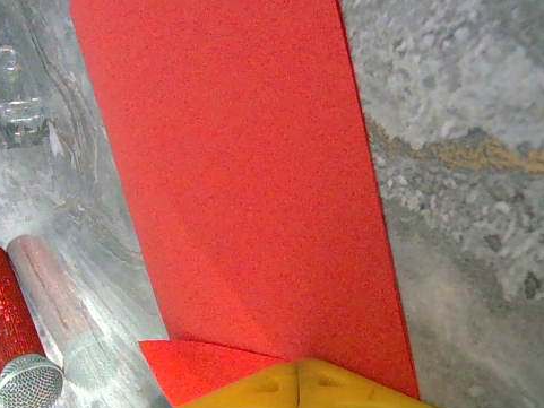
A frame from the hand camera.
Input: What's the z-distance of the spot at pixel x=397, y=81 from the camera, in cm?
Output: roughly 6.1 cm
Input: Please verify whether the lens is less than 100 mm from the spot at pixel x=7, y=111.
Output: no
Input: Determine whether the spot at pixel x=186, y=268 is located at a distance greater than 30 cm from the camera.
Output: no
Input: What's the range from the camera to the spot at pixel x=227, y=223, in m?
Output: roughly 0.105 m
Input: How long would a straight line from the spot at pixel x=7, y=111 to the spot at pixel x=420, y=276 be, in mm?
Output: roughly 320 mm
